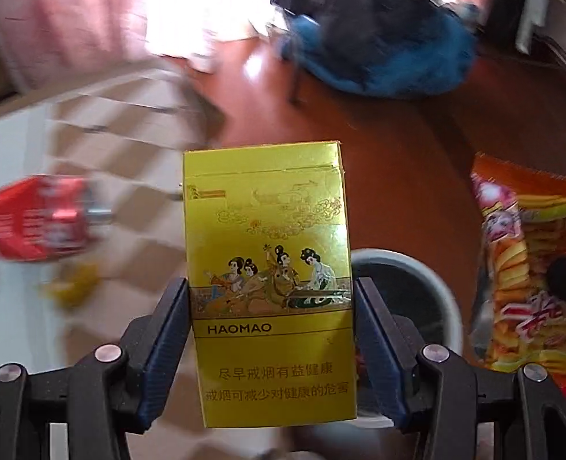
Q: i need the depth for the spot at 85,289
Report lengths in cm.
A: About 26.6 cm.
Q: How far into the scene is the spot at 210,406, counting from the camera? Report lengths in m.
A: Around 0.111 m.
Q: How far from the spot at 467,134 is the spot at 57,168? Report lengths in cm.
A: Straight line: 110.8 cm.
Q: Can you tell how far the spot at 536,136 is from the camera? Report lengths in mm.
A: 1051 mm or so.
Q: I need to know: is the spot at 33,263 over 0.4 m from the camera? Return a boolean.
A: False
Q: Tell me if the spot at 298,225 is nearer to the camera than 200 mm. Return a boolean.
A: True
